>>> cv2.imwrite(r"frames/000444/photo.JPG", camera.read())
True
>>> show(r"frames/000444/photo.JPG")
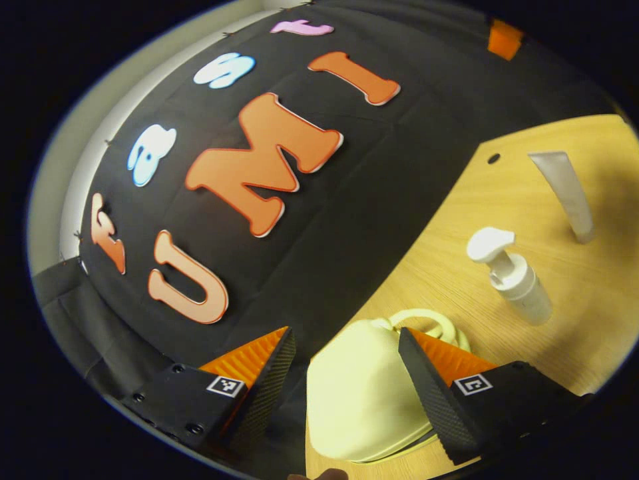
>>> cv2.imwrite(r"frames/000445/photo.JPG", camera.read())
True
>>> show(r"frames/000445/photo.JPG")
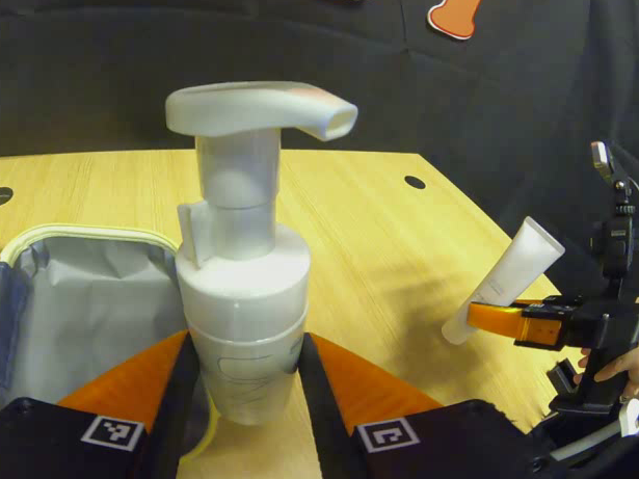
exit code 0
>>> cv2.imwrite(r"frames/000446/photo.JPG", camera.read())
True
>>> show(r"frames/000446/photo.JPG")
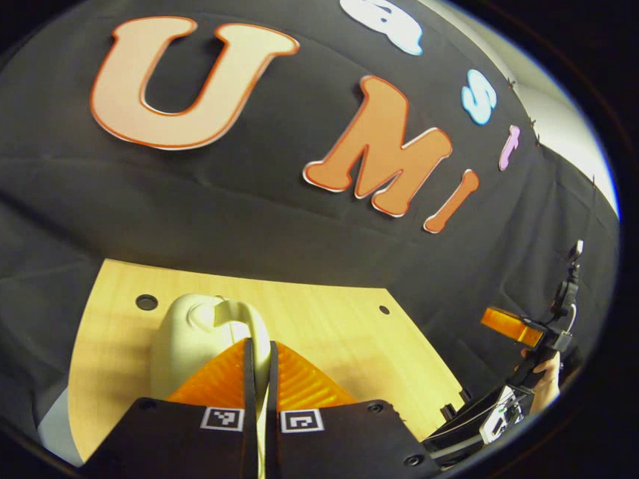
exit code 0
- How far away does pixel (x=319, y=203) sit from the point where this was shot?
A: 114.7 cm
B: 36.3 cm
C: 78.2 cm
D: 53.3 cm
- D
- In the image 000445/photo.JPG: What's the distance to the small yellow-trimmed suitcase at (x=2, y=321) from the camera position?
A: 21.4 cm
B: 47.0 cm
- A
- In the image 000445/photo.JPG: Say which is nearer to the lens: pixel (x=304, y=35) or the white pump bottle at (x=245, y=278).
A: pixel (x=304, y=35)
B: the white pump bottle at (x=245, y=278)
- B
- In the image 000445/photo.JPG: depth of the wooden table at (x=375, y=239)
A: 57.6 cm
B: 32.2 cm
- A
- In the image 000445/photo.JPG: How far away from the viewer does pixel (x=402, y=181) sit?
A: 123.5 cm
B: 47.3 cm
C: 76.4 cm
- C
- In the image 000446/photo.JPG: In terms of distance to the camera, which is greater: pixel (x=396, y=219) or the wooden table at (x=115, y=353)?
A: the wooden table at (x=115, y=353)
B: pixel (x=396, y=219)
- B
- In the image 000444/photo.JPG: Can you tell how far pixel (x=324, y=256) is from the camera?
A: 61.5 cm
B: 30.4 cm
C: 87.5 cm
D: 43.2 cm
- A
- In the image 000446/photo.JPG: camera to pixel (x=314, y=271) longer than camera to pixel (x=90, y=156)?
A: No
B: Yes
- B
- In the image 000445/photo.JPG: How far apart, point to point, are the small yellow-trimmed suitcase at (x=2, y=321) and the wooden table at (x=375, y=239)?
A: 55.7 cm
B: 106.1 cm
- A
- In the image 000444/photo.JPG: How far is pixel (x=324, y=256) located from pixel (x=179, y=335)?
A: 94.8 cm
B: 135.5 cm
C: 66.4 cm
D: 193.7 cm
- C
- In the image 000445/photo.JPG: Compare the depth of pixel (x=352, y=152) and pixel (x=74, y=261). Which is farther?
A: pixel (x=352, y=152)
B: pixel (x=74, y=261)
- A
